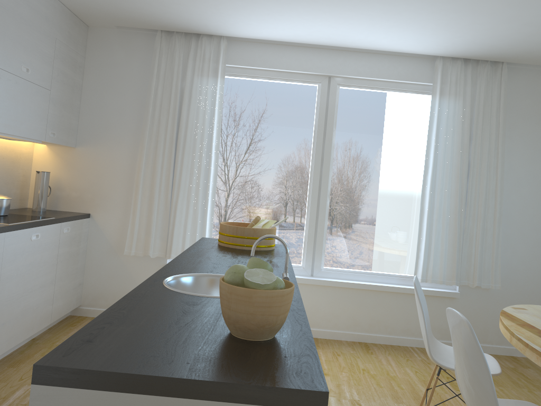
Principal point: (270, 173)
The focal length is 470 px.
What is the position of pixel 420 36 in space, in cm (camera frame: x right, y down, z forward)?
(124, -113, 387)

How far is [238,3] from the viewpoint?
3526mm

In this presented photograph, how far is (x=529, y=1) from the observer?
3.04 m

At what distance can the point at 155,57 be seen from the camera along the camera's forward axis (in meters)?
4.34

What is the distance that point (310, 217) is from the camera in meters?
4.43

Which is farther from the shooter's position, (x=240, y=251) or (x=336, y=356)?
(x=336, y=356)

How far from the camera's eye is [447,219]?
427 centimetres

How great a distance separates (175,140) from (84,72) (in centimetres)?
109

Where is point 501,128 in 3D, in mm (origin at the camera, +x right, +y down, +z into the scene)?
(2140, -414, 4330)

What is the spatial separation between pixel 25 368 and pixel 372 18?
3.49 meters

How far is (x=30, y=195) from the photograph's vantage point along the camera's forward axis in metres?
4.37

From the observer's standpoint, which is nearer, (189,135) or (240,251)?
(240,251)

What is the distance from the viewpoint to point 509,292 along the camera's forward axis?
4.36m

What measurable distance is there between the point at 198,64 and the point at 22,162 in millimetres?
1820

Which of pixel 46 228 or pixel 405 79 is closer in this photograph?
pixel 46 228

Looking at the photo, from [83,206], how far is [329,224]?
91.4 inches

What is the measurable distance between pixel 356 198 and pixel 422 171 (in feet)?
2.25

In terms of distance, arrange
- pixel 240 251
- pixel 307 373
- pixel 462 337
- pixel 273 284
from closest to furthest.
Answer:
1. pixel 307 373
2. pixel 273 284
3. pixel 462 337
4. pixel 240 251

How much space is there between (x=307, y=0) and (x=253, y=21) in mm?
677

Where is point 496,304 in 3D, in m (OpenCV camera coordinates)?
(2.11, 1.22, 4.36)

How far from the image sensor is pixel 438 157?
4349mm

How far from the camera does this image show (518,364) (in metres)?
4.12

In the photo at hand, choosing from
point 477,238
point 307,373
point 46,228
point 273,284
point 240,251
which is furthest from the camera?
point 477,238
